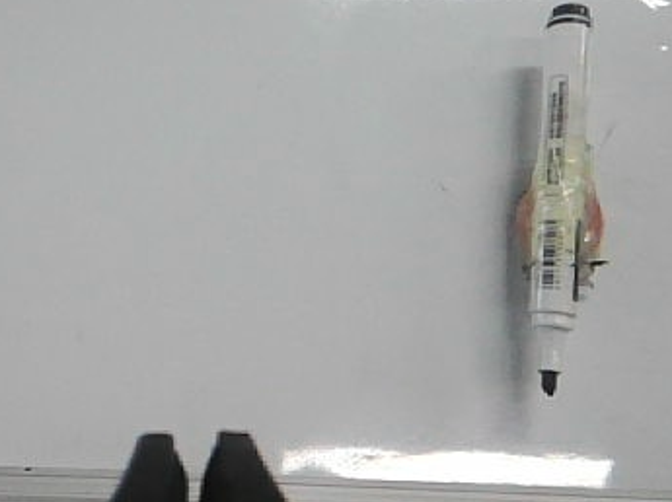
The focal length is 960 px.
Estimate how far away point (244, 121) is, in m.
0.359
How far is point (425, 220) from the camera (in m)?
0.345
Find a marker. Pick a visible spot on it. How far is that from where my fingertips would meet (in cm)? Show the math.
Where the fingertips would meet: pixel (192, 501), depth ≈ 11.6 cm
Marker: pixel (560, 211), depth ≈ 32.2 cm
Ahead = object depth - fingertip depth = 32.2 - 11.6 = 20.6 cm
Right of the fingertips ≈ 12.2 cm
Down from the fingertips ≈ -3.9 cm
Total distance = √(ahead² + right² + down²) = √(20.6² + 12.2² + (-3.9)²) = 24.3 cm
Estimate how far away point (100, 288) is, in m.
0.340
